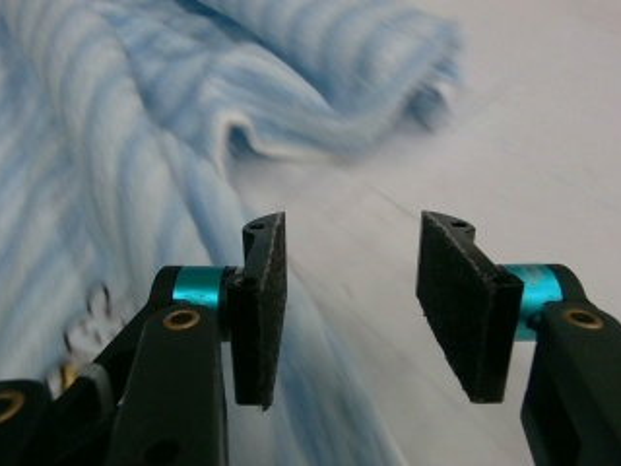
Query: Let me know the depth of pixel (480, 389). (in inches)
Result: around 2.9 inches
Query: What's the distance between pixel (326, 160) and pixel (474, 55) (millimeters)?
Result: around 112 millimeters
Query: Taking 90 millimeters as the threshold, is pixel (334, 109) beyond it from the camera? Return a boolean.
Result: true
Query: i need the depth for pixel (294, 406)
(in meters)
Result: around 0.122 meters
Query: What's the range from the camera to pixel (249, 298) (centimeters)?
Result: around 7.2 centimeters
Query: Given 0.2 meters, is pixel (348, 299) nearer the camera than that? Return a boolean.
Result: true
